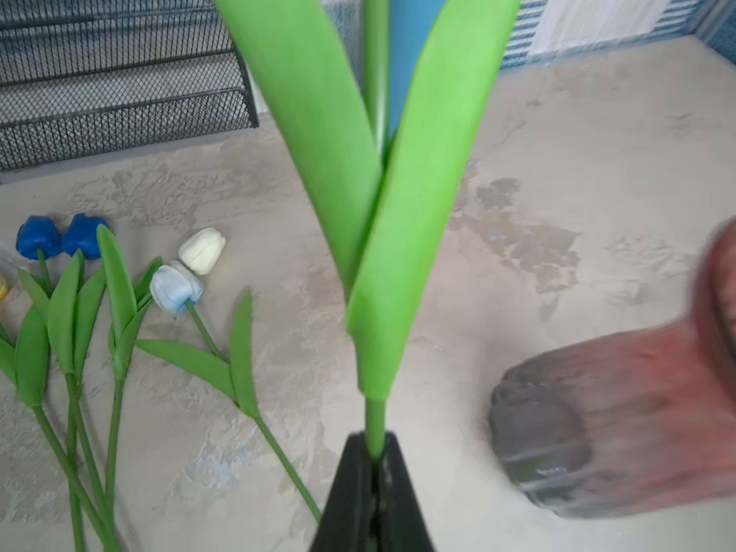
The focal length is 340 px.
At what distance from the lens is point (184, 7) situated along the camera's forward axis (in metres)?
0.342

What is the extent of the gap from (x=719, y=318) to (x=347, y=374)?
24.8 centimetres

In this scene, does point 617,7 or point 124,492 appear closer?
point 124,492

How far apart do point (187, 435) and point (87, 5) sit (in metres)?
0.391

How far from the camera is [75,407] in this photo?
0.277 metres

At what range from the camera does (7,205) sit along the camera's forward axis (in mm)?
377

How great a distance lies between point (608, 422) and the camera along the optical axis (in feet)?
0.553

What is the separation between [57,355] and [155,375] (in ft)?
0.254

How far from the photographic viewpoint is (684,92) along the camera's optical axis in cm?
50.4

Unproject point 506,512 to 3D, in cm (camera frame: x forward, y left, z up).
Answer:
(26.4, -10.5, -16.7)

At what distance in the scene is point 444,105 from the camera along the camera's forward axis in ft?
0.201

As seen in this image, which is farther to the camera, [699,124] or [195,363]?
[699,124]

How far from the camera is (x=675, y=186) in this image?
416 millimetres

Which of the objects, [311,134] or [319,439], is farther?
[319,439]

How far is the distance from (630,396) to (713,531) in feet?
0.720

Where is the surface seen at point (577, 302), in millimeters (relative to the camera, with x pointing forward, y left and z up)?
(341, -211, -24)

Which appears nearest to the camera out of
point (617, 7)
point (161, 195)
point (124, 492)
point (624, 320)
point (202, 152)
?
point (124, 492)

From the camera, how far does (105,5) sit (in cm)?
32.4

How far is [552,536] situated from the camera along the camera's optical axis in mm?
259

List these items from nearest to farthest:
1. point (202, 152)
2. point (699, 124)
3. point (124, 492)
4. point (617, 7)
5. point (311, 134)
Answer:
point (311, 134)
point (124, 492)
point (202, 152)
point (699, 124)
point (617, 7)

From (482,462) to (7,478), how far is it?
36.3 centimetres

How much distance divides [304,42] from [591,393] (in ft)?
0.661

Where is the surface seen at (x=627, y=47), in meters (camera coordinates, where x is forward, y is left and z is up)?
(0.562, -0.446, 0.367)
